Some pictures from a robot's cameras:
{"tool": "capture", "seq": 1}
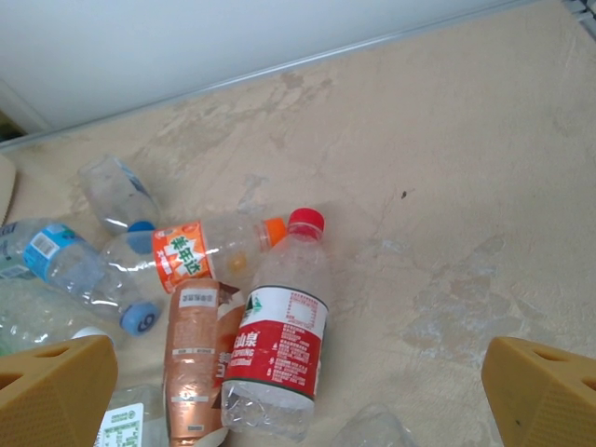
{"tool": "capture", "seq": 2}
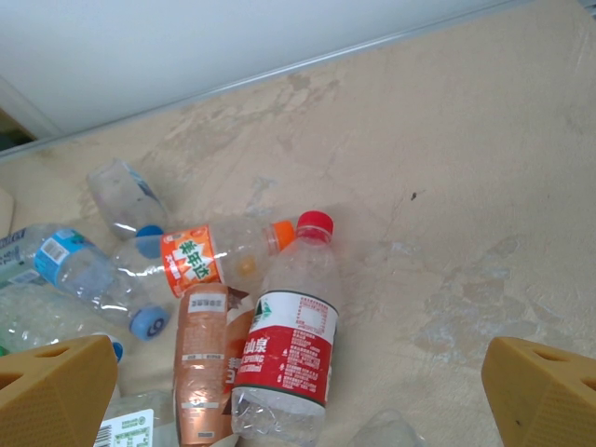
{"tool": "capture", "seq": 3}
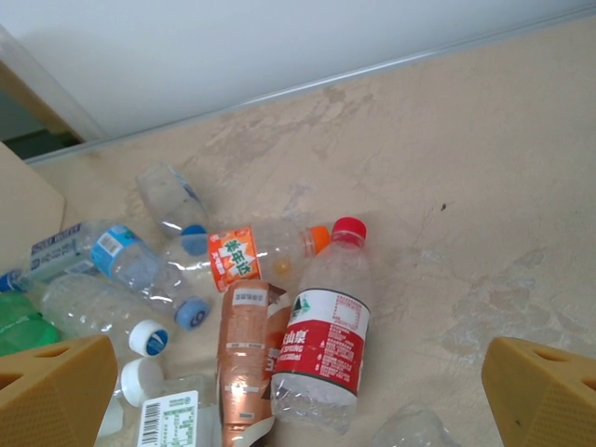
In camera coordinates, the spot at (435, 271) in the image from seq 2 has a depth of 294 mm.
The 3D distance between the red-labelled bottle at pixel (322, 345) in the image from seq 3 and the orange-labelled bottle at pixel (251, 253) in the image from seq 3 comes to 111 mm.
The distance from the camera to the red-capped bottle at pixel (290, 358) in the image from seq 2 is 228 mm.
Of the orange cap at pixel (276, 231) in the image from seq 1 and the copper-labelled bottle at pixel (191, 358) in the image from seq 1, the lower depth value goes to the copper-labelled bottle.
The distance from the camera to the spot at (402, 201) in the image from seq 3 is 378 mm.
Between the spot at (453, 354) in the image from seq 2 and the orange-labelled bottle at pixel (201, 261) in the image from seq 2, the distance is 202 mm.
